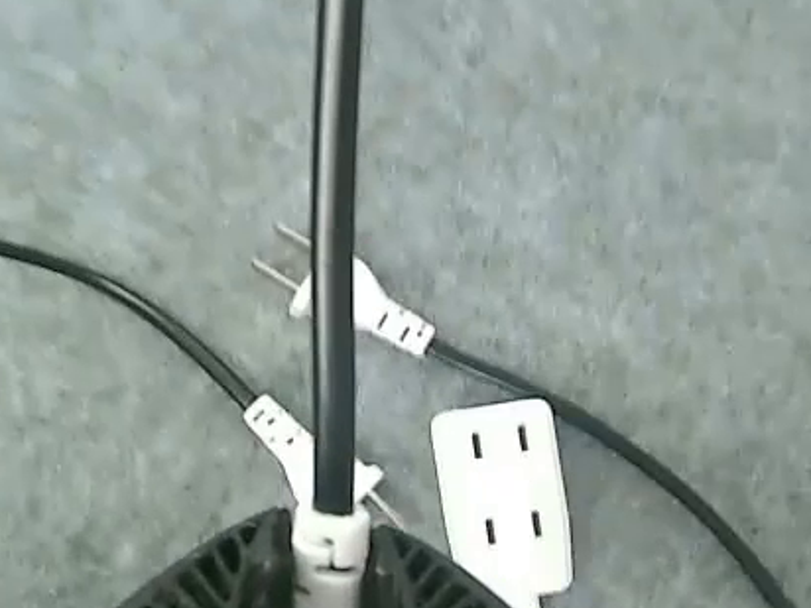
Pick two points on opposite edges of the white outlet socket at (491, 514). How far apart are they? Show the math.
True size: about 3.2 cm
Edges: (443, 522), (566, 504)
Size in pixels = sqrt((566 - 443)^2 + (522 - 504)^2) = 124 px
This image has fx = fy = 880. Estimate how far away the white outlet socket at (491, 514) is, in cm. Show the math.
Depth = focal length * true size / size in pixels = 880 * 3.2 / 124 = 22.7 cm
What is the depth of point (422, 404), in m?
0.249
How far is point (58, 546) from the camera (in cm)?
24.1
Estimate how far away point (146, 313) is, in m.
0.248
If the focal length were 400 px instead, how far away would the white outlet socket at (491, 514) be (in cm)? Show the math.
Depth = focal length * true size / size in pixels = 400 * 3.2 / 124 = 10.3 cm
